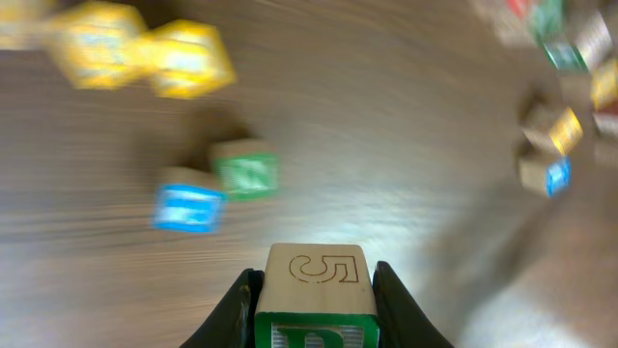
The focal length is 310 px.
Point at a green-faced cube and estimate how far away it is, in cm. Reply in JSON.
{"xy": [245, 159], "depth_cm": 19.3}
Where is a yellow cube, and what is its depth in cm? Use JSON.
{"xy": [191, 71], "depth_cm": 16.4}
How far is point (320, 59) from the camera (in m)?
0.218
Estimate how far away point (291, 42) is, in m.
0.207
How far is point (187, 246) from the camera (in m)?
0.233
